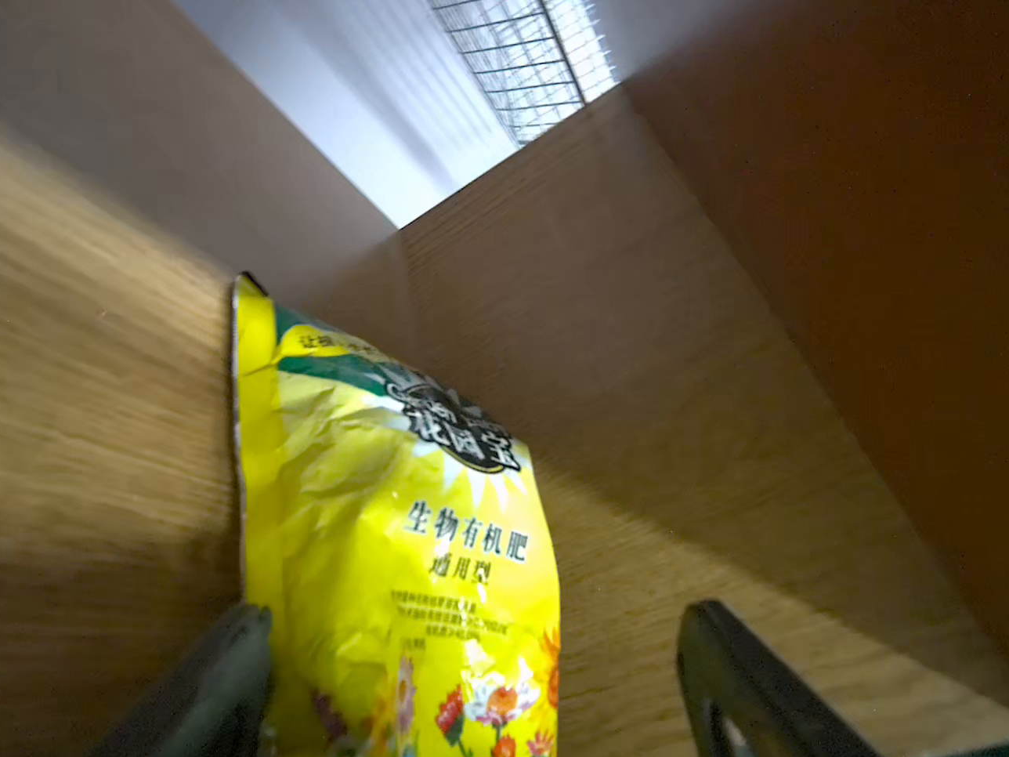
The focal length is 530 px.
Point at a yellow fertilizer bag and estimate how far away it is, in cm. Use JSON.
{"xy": [398, 545], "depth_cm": 9.9}
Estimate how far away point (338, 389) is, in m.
0.118
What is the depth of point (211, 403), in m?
0.125
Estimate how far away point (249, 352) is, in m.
0.126
